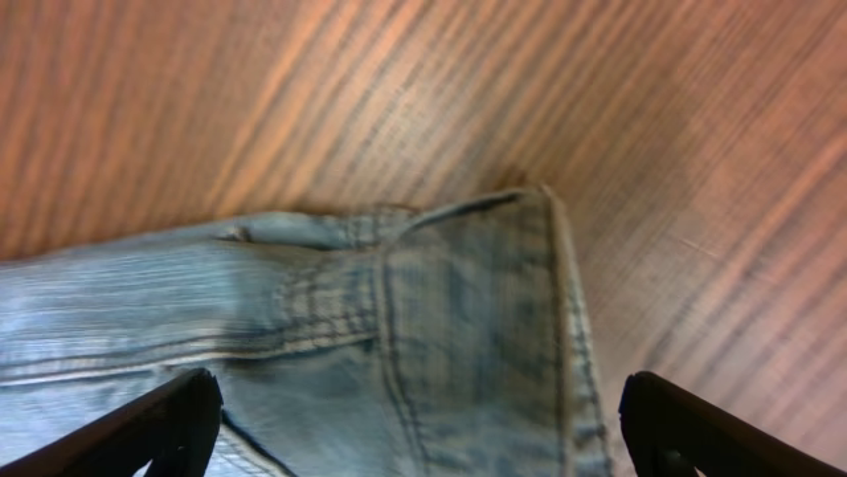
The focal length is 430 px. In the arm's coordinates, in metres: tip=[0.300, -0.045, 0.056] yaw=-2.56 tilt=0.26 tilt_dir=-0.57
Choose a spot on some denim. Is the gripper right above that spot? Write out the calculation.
Denim: at (384, 325)
Spot straight below the gripper: (437, 306)
Offset right in the picture ≈ -0.019 m
Offset up in the picture ≈ -0.007 m
Picture right, in the arm's axes = (cos(yaw), sin(yaw)) = (cos(-2.56), sin(-2.56)) = (-0.836, -0.549)
Picture up, in the arm's axes = (-sin(yaw), cos(yaw)) = (0.549, -0.836)
Move = offset right · picture right + offset up · picture up = -0.019 · (-0.836, -0.549) + (-0.007) · (0.549, -0.836) = (0.012, 0.016) m
Goal = tip + move = (0.300, -0.045) + (0.012, 0.016) = (0.312, -0.029) m
Distance to move = √(0.012² + 0.016²) = 0.02000 m
Lined up (within 0.02 m)? 0.02000 ≥ 0.02, so no
